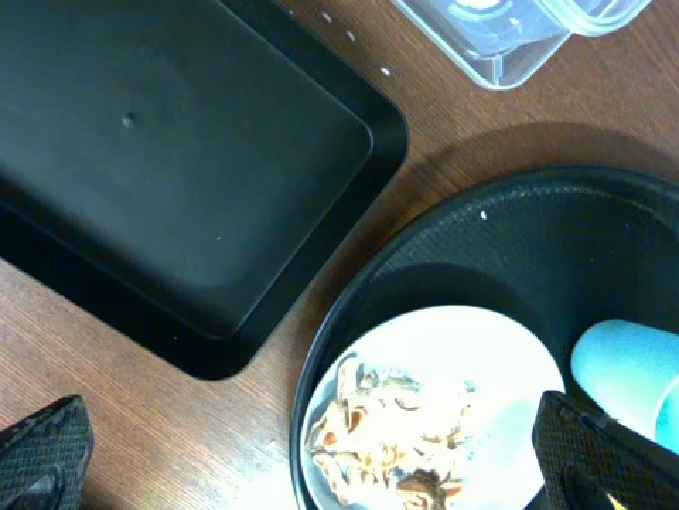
Looking at this photo, is the surface at 205,221 or the surface at 495,370 farther from where the picture was taken? Return JSON. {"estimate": "surface at 495,370"}
Find which of the surface at 102,208 and the surface at 550,190 lies farther from the camera. Return JSON. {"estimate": "surface at 550,190"}
Estimate the camera's range to the surface at 623,361. Use cm. Return JSON. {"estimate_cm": 29.2}
Estimate the distance between the camera and the surface at 180,359. Use cm. Return JSON. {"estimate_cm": 26.6}
What distance is the surface at 351,254 from the camera at in cm? Return JSON. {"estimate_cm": 30.1}
